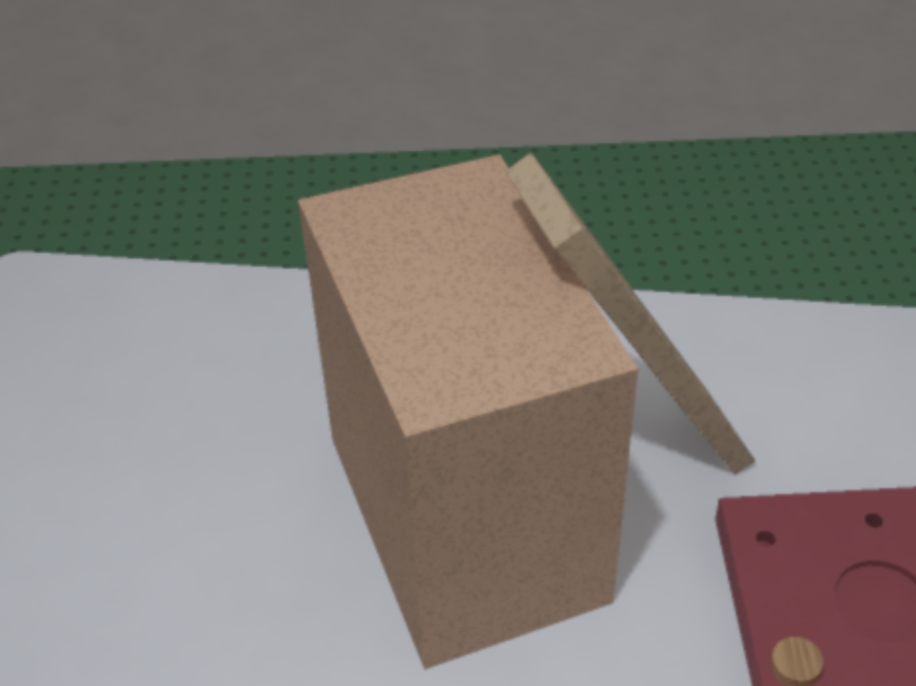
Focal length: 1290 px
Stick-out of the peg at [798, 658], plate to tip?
Roughly 0.6 cm.
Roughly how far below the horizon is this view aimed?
Roughly 45 degrees.
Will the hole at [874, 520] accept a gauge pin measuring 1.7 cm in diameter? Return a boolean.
False
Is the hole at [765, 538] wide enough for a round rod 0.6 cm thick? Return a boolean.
True
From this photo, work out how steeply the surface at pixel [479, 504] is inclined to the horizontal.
Roughly 90 degrees.
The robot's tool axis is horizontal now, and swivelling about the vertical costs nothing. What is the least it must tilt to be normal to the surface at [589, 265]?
Roughly 0 degrees.
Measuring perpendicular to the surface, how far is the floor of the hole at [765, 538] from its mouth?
Roughly 0.7 cm.
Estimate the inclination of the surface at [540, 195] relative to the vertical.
Roughly 61 degrees.
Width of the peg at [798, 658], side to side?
Roughly 1.9 cm.
